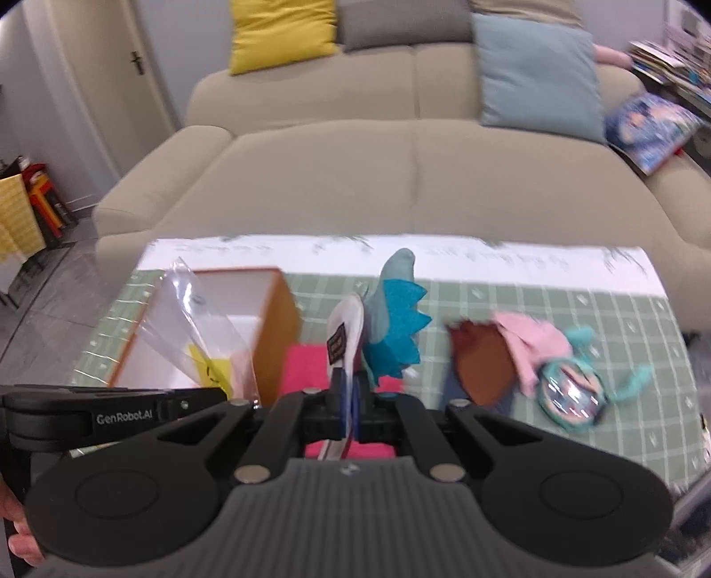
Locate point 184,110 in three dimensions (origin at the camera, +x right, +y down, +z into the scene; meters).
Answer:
(-0.874, -0.993, 1.389)

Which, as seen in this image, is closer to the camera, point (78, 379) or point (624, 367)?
point (624, 367)

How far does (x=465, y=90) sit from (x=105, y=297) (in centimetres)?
177.2

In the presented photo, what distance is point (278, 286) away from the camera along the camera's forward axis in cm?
43.1

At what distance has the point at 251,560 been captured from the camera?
3.5 centimetres

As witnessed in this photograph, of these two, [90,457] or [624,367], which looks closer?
[90,457]

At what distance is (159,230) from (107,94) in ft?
6.933

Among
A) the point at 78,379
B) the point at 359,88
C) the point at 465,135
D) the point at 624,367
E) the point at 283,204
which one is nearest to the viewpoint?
the point at 624,367

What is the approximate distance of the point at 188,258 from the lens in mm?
686

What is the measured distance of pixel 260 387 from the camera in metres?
0.363

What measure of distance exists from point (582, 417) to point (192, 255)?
2.563ft

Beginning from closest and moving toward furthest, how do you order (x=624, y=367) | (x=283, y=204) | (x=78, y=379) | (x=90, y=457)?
1. (x=90, y=457)
2. (x=624, y=367)
3. (x=78, y=379)
4. (x=283, y=204)

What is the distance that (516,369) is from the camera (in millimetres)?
395

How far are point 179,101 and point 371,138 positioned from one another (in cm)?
118.5

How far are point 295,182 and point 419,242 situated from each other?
0.400m

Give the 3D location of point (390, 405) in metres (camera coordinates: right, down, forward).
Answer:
(0.012, 0.031, 0.095)

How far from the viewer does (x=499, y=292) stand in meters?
0.498

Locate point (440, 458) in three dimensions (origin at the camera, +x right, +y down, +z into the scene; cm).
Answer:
(1.8, 3.2, 6.0)

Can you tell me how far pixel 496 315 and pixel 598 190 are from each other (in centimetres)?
53.8

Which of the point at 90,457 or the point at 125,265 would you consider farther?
the point at 125,265

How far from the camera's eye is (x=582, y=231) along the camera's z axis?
56.1 centimetres

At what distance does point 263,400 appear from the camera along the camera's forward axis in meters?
0.370

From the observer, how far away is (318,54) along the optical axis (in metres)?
0.968
